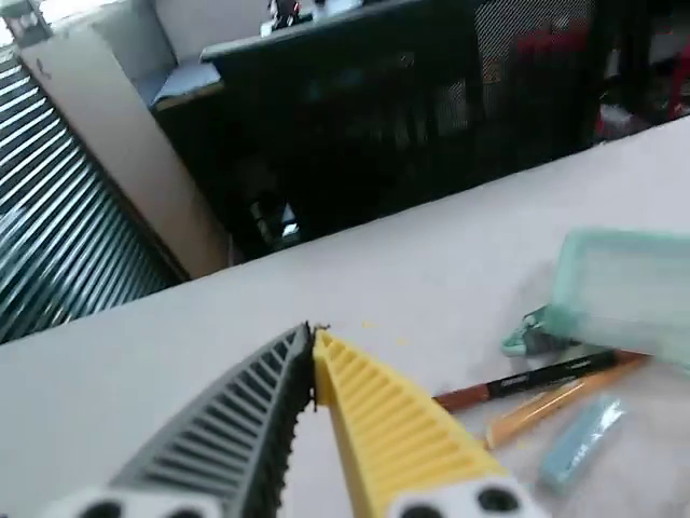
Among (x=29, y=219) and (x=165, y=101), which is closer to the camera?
(x=29, y=219)

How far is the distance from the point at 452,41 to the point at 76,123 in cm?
72.9

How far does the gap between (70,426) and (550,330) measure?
386 mm

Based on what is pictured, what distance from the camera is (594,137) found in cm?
67.8

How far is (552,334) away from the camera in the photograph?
0.959 feet

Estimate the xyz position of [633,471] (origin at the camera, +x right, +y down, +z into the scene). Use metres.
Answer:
(0.146, 0.106, 0.247)

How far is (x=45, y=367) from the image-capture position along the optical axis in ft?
1.629

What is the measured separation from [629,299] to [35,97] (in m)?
0.996

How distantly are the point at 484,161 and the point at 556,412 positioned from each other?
43.5cm

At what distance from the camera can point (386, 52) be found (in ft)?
1.640

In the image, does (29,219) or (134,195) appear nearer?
(29,219)

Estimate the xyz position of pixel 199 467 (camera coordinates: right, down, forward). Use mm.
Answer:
(-25, 35, 84)

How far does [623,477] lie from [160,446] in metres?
0.247

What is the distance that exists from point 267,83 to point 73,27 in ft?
2.824

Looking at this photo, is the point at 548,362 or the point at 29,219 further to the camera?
the point at 29,219

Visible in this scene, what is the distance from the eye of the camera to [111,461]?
36.5 centimetres

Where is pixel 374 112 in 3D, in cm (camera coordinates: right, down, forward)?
(3.5, -17.2, 56.5)

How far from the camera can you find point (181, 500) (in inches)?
2.92

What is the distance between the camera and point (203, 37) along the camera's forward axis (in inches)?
71.59

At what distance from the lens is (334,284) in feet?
1.501

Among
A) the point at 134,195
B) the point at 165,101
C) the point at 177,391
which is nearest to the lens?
the point at 177,391

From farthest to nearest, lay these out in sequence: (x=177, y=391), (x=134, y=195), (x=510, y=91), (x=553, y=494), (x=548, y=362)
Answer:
(x=134, y=195), (x=510, y=91), (x=177, y=391), (x=548, y=362), (x=553, y=494)

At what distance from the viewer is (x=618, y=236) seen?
35.9 cm
